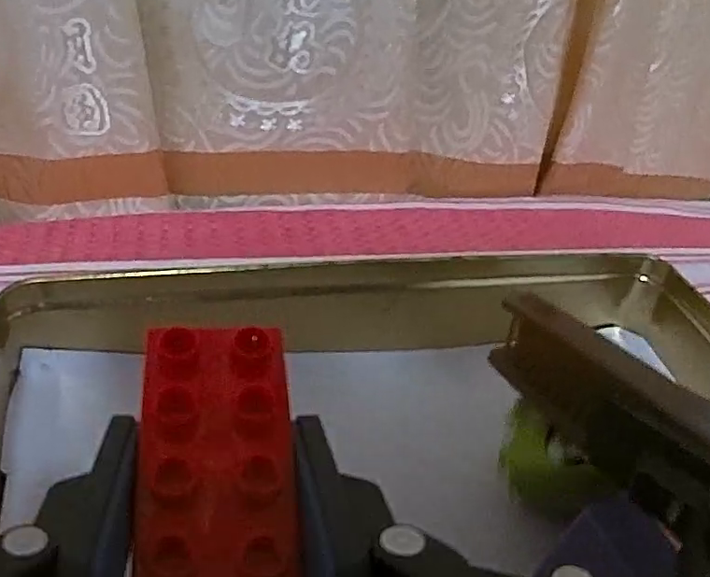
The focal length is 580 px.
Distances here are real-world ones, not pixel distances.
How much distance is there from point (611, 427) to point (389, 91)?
0.852 ft

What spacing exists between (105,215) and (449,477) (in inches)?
9.83

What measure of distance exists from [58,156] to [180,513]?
0.881 feet

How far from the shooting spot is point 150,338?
0.117 m

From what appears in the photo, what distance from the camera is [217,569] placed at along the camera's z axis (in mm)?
89

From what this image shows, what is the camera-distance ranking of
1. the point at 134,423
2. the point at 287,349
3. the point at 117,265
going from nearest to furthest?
1. the point at 134,423
2. the point at 287,349
3. the point at 117,265

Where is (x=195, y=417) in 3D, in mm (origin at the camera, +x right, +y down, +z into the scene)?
(-30, 25, 106)

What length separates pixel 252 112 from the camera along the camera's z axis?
321 millimetres

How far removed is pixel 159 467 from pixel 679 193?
21.04 inches

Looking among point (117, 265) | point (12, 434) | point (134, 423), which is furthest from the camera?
point (117, 265)

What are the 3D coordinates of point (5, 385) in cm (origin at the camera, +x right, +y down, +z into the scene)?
(-11.5, 3.3, 16.3)

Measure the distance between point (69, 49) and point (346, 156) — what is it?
0.588ft

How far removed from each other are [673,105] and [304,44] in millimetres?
320

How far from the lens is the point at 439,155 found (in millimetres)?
382

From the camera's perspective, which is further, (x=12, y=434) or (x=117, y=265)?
(x=117, y=265)

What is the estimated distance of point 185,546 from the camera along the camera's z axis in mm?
90

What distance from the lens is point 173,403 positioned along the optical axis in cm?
10.8

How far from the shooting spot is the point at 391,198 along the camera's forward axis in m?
0.384

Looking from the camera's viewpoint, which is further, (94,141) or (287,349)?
(94,141)

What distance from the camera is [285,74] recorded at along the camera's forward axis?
31.0 centimetres

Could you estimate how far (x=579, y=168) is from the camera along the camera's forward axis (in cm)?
41.8

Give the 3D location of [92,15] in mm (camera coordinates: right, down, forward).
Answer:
(-127, -143, 246)

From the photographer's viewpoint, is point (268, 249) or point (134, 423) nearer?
point (134, 423)
